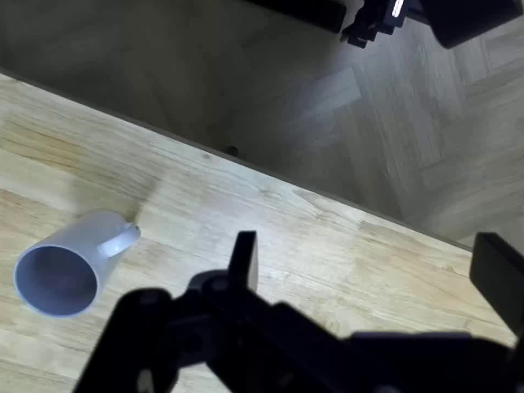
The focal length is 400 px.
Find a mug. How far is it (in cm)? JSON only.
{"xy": [65, 266], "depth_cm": 46.9}
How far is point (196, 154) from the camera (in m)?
0.50
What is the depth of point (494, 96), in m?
1.19
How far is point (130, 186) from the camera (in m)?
0.51
